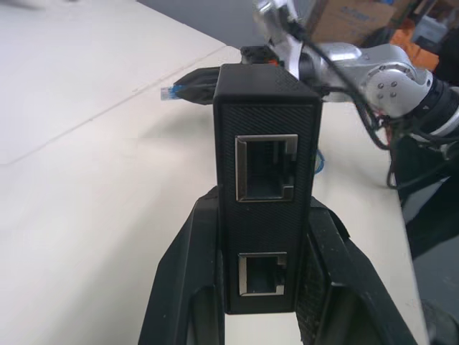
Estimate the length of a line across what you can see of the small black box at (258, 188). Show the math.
Actual span ≈ 2.1 cm
Edges: (219, 188), (311, 188)
Span in pixels = 311 - 219 = 92 px
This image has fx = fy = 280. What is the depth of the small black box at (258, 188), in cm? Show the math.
Distance from the camera = focal length · actual span / span in pixels = 280 · 2.1 / 92 = 6.4 cm
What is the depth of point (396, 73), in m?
0.278
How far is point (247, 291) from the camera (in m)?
0.074
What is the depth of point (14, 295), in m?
0.170
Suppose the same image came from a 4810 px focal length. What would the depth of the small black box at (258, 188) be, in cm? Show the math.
Distance from the camera = focal length · actual span / span in pixels = 4810 · 2.1 / 92 = 109.8 cm
